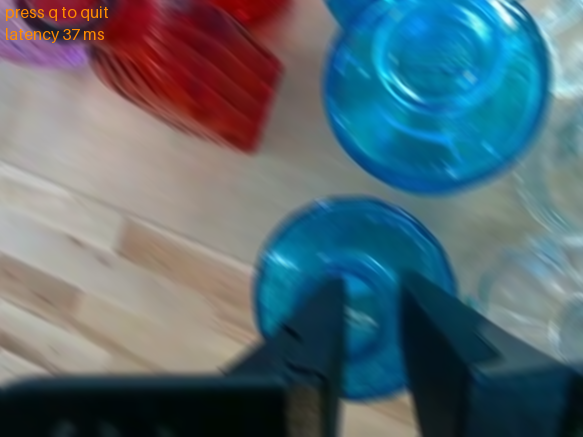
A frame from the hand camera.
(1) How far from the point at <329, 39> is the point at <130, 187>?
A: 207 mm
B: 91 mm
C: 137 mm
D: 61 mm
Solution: C
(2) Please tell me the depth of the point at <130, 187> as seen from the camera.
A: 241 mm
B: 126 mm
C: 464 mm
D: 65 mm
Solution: A
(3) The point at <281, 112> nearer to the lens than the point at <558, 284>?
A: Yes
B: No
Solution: B
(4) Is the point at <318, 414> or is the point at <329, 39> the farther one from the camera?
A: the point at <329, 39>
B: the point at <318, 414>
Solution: A
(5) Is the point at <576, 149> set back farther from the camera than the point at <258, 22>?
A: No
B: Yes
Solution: A
